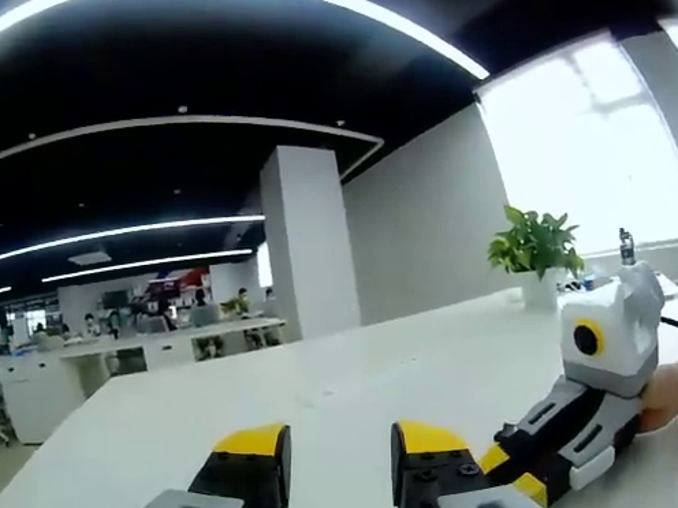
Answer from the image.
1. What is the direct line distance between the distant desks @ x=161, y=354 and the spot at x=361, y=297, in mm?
~2904 millimetres
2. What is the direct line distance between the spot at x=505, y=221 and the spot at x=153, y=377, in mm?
~2594 millimetres
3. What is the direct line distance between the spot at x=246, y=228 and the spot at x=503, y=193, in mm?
~4408 millimetres
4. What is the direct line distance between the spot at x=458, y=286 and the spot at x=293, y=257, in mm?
~1670 millimetres
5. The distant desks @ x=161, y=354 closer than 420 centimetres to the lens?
yep
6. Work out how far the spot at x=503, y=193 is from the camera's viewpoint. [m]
~2.196 metres
